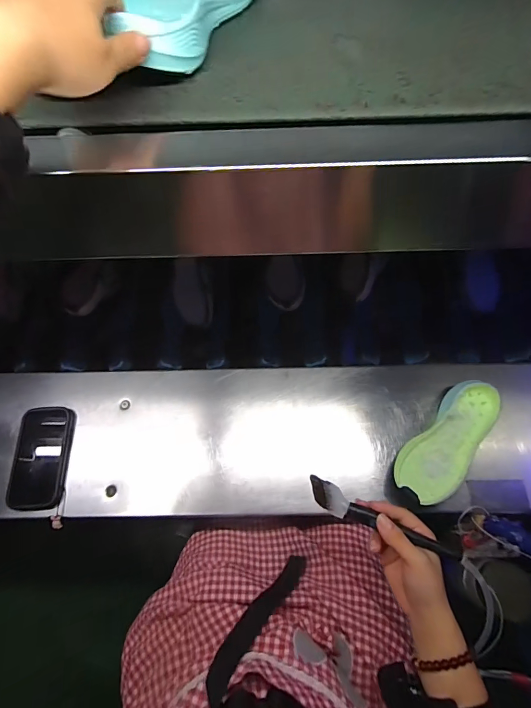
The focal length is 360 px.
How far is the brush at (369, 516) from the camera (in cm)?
41.0
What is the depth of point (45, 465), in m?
0.573
